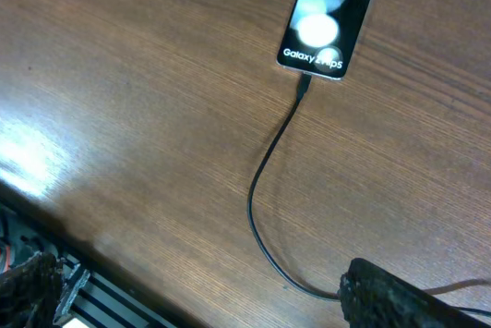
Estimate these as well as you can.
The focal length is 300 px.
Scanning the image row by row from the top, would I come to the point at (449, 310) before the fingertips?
No.

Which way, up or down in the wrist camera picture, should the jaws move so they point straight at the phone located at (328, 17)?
Shift up.

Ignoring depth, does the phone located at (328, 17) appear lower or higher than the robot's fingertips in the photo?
In the photo, the phone located at (328, 17) appears higher than the robot's fingertips.

